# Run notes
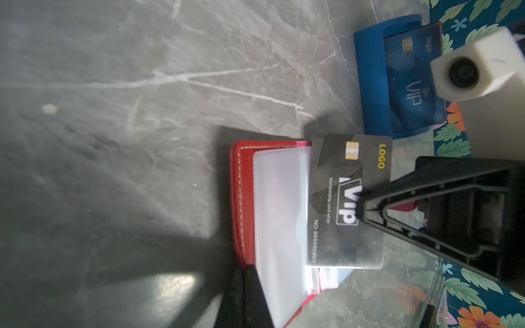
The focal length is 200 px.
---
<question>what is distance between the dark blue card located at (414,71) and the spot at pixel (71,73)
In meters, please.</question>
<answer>about 0.26 m</answer>
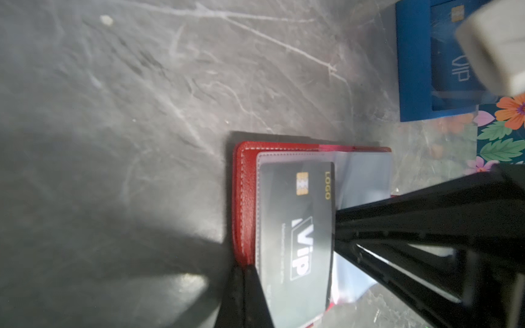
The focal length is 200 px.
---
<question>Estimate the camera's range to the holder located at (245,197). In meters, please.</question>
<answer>about 0.09 m</answer>
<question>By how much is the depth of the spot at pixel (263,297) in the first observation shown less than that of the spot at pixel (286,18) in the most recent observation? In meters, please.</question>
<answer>0.04 m</answer>
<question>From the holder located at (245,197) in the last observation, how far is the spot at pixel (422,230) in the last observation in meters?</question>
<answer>about 0.09 m</answer>
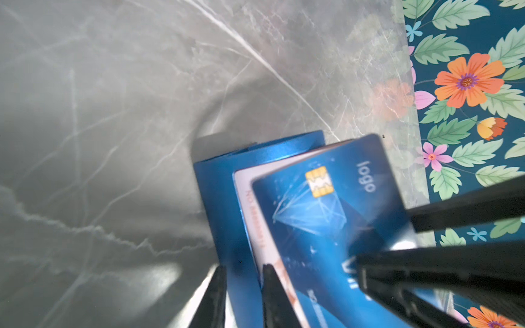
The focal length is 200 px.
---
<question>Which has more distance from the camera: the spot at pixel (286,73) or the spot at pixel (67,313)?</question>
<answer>the spot at pixel (286,73)</answer>
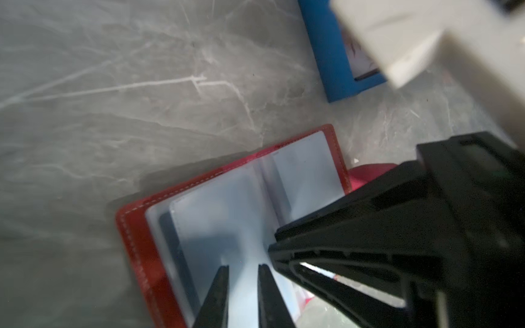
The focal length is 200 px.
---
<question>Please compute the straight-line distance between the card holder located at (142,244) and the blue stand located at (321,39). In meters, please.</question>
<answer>about 0.19 m</answer>
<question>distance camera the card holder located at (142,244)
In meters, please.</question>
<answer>about 0.10 m</answer>
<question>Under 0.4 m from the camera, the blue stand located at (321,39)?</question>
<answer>yes</answer>
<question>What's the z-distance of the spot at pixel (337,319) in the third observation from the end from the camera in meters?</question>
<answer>about 0.16 m</answer>
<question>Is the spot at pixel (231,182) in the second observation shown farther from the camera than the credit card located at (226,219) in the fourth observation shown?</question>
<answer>no</answer>
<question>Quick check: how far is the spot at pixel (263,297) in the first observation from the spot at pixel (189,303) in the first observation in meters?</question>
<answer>about 0.04 m</answer>
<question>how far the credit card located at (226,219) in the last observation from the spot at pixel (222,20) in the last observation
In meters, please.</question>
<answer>about 0.12 m</answer>
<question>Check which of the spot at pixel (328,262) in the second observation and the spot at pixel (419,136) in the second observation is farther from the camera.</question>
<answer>the spot at pixel (419,136) in the second observation</answer>
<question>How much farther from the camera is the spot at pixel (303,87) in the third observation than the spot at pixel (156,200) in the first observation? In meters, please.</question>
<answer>0.09 m</answer>
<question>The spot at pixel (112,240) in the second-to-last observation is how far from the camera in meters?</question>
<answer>about 0.07 m</answer>
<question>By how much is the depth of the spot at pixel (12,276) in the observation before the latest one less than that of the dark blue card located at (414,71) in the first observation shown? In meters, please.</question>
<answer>0.15 m</answer>
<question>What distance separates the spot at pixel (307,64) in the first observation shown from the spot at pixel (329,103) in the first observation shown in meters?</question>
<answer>about 0.04 m</answer>
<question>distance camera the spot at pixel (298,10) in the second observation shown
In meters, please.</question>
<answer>about 0.12 m</answer>
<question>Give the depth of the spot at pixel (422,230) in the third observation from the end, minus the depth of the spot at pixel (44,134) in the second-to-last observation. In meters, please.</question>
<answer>0.04 m</answer>
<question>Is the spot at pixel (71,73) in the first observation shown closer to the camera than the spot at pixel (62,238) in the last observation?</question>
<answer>yes</answer>
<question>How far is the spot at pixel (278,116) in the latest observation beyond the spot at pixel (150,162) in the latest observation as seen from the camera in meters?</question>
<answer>about 0.05 m</answer>
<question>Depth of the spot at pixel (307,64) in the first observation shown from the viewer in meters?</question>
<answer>about 0.15 m</answer>
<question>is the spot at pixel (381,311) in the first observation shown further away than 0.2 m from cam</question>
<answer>yes</answer>
